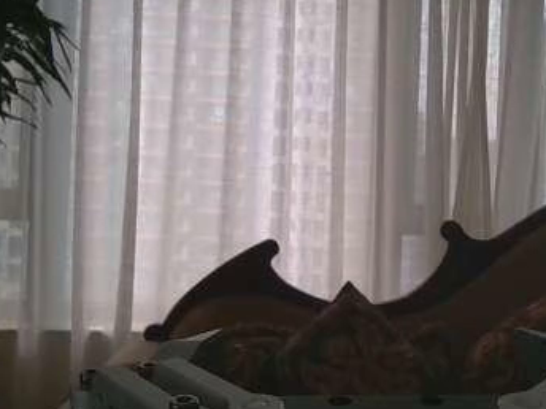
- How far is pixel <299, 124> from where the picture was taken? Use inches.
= 95.3
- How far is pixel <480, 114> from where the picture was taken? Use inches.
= 94.8
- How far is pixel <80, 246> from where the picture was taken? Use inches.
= 95.5
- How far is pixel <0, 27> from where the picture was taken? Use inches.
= 65.4
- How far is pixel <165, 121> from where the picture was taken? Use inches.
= 95.3
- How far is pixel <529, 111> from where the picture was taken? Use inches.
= 95.8
